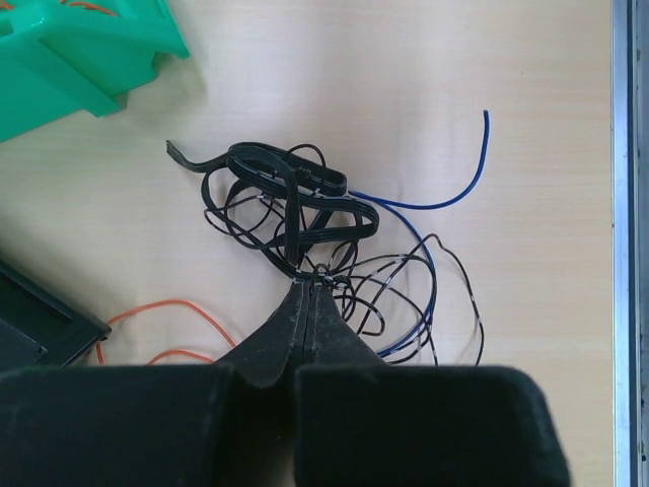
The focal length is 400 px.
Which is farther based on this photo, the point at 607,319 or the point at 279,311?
the point at 607,319

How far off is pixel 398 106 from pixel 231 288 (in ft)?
0.469

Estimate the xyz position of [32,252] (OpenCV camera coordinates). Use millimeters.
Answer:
(-166, 2, 221)

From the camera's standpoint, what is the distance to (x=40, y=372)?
0.113ft

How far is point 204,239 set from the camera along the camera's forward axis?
22.5 cm

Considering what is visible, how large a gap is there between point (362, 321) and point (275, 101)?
0.136 meters

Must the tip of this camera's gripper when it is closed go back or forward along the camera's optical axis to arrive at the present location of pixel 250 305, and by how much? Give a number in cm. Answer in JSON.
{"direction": "forward", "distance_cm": 7.5}

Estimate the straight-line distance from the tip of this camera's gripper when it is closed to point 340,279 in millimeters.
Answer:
72

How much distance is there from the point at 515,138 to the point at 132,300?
241 millimetres

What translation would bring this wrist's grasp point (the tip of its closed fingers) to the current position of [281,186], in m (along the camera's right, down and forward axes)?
(-0.016, -0.046, 0.038)

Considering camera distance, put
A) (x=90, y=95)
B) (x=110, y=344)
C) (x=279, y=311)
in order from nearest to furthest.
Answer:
(x=279, y=311) < (x=90, y=95) < (x=110, y=344)

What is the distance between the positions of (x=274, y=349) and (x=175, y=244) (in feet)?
0.520

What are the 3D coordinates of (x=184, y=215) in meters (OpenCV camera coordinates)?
(-0.081, -0.019, 0.225)

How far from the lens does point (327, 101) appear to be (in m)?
0.230

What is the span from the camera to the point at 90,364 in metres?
0.219

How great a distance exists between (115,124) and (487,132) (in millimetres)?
216

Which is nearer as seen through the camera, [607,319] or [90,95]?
[90,95]

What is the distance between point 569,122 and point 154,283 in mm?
261

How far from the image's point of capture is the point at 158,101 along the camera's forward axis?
0.227 metres

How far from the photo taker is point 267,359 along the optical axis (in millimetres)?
80

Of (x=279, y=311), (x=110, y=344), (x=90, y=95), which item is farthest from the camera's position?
(x=110, y=344)

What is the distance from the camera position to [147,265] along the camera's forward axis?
22.3cm

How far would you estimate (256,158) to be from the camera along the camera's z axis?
0.189 meters

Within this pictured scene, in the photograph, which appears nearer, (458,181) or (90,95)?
(90,95)

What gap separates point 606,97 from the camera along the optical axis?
237 millimetres

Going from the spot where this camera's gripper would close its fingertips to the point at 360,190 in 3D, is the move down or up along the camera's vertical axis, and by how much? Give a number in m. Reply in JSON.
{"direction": "up", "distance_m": 0.050}

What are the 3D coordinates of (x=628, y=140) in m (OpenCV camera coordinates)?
(0.184, -0.066, 0.240)
